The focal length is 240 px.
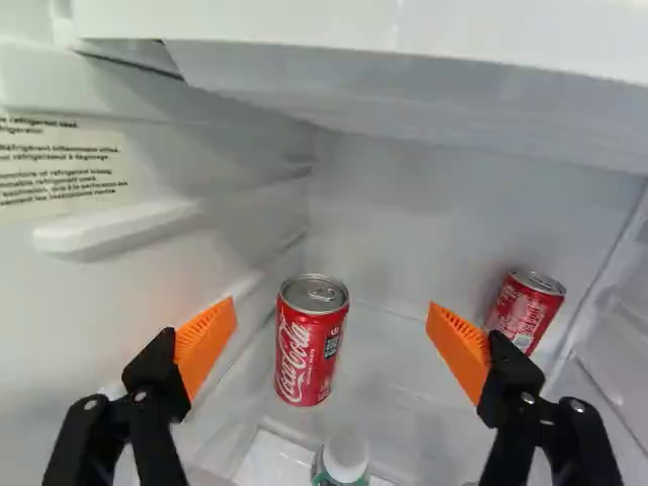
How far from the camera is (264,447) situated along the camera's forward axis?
1.081ft

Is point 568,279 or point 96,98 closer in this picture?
point 96,98

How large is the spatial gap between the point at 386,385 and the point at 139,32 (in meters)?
0.47

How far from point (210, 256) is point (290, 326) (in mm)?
76

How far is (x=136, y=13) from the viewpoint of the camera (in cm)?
6.3

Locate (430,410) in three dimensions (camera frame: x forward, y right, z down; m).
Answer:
(0.387, 0.156, 0.250)

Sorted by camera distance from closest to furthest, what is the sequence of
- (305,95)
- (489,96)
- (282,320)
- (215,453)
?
(489,96), (305,95), (282,320), (215,453)

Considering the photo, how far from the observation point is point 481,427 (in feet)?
1.23

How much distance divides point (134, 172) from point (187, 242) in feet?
0.16

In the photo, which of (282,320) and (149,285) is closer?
(149,285)

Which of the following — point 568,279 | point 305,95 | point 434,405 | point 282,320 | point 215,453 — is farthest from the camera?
point 434,405

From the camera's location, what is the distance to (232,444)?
0.27m

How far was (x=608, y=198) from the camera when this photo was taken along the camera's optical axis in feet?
0.83

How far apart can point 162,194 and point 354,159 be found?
0.777ft

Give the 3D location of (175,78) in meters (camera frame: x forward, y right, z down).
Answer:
(0.119, -0.079, -0.088)

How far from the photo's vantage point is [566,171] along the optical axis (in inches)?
10.12

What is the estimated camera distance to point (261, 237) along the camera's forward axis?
23.4cm

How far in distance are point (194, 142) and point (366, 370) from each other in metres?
0.40

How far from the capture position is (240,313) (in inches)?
8.92

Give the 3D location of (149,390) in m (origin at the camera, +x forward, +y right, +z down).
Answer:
(0.102, -0.079, 0.058)

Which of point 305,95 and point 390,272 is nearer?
point 305,95

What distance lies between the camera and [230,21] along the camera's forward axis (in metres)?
0.06

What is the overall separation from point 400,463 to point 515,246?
32.2 cm
